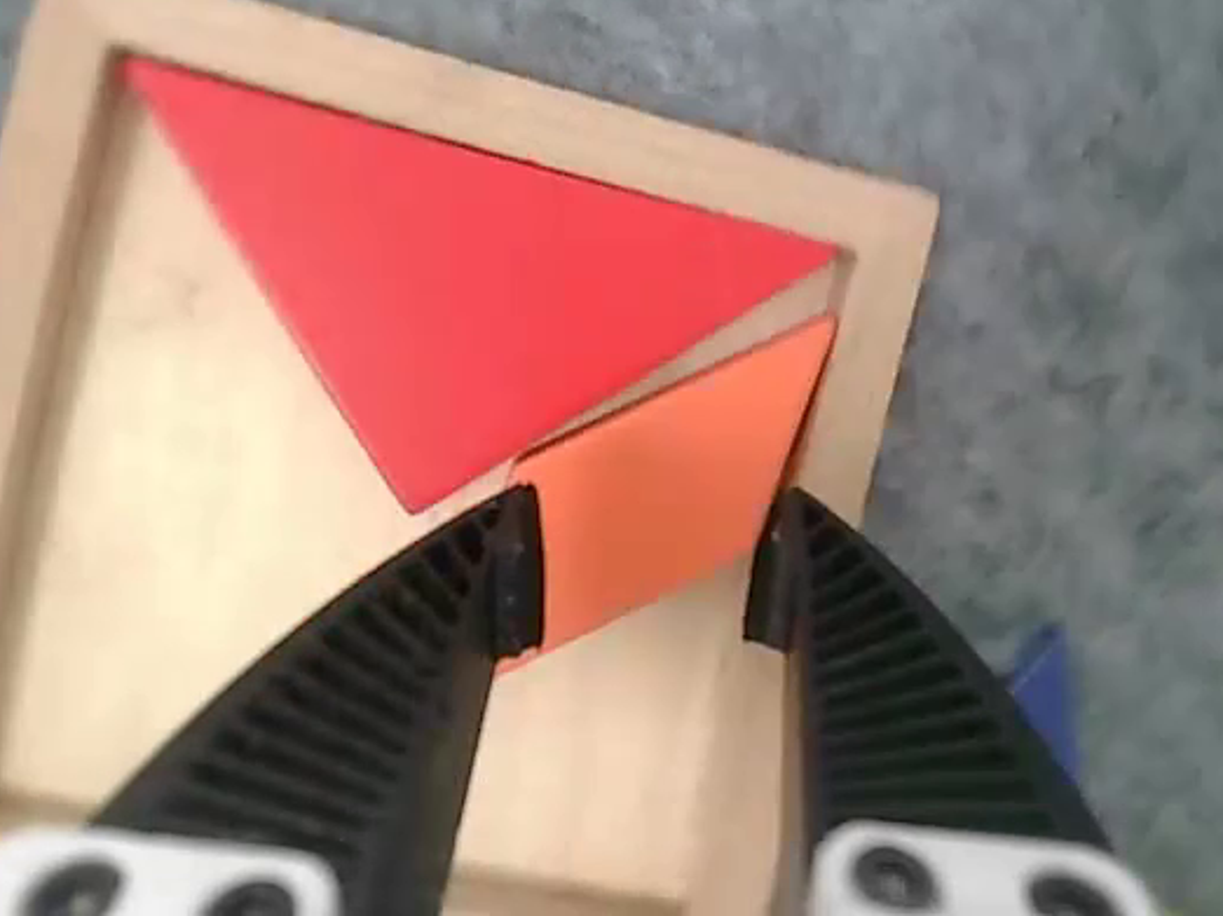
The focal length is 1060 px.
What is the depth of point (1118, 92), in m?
0.159
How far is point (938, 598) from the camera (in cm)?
15.9
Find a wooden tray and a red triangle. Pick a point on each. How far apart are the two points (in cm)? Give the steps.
Wooden tray: pixel (146, 500), depth: about 14.8 cm
Red triangle: pixel (469, 296), depth: about 14.6 cm
Gap in the image plane: about 5.3 cm
Depth gap = 14.8 - 14.6 = 0.2 cm
Total distance = sqrt(gap in the image plane^2 + depth gap^2) = sqrt(5.3^2 + 0.2^2) = 5.3 cm
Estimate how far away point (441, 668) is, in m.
0.096
